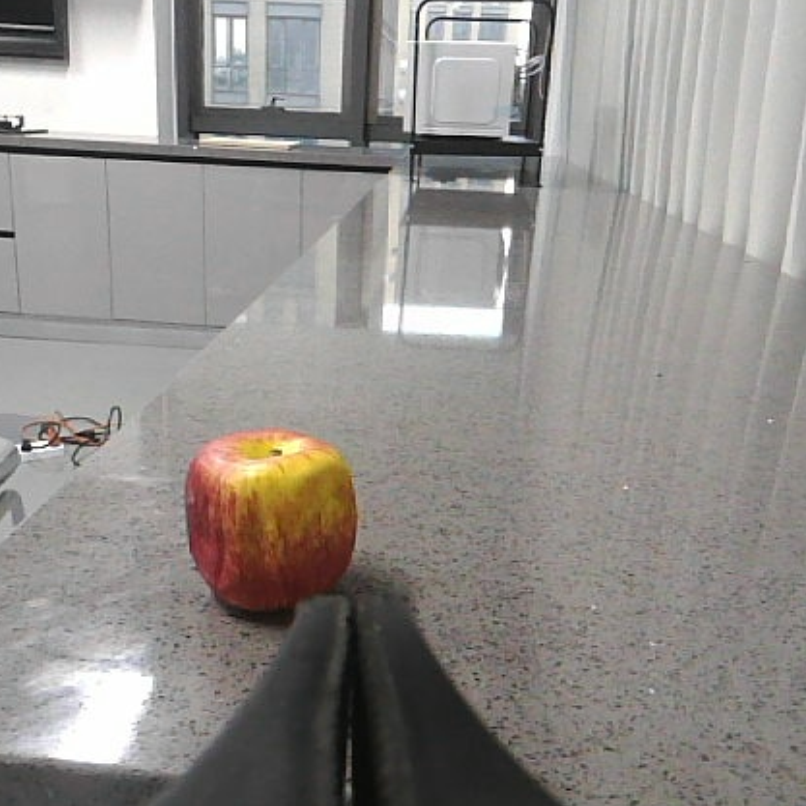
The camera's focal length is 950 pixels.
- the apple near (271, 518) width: 0.07 metres
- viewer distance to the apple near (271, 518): 0.37 metres
